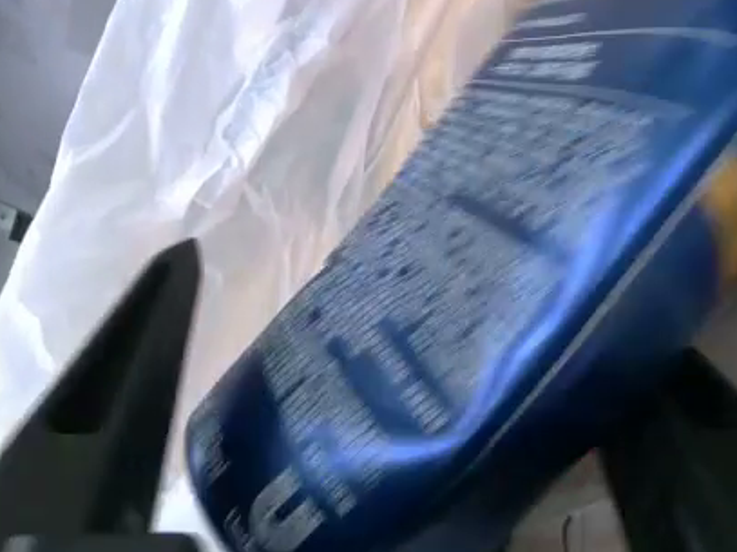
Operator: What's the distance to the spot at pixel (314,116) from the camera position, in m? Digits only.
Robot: 0.216
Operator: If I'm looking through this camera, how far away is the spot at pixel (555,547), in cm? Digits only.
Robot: 14.0
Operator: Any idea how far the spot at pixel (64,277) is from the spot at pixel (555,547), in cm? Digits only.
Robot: 15.5
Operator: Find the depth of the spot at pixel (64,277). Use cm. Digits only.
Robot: 17.5
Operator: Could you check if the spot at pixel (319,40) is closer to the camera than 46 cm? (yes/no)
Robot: yes
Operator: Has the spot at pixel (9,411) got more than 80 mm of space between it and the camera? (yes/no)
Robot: yes
